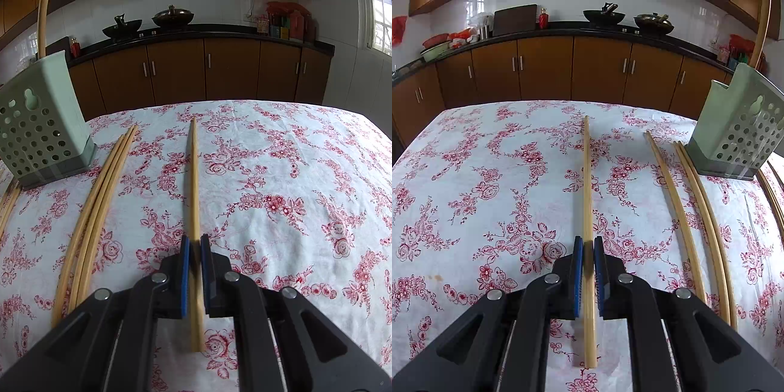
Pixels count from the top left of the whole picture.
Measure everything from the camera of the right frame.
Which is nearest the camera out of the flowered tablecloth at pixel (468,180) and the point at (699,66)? flowered tablecloth at pixel (468,180)
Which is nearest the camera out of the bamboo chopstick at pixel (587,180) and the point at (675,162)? bamboo chopstick at pixel (587,180)
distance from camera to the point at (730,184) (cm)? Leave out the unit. 19.0
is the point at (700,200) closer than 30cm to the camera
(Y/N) Y
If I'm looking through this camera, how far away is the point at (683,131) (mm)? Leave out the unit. 251
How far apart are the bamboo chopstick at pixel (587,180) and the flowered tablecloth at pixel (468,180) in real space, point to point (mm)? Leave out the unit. 120
